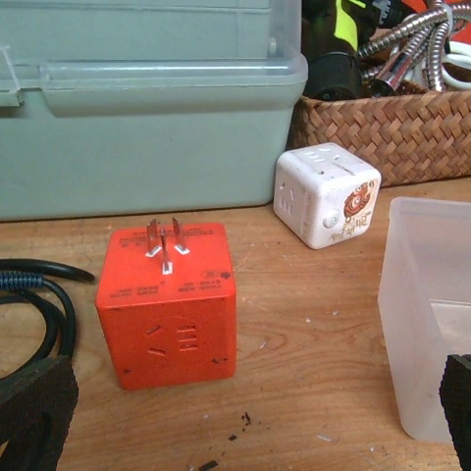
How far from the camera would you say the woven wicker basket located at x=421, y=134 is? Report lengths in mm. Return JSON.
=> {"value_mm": 326}
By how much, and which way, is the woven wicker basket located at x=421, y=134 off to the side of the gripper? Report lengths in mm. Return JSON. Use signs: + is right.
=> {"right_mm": 139}
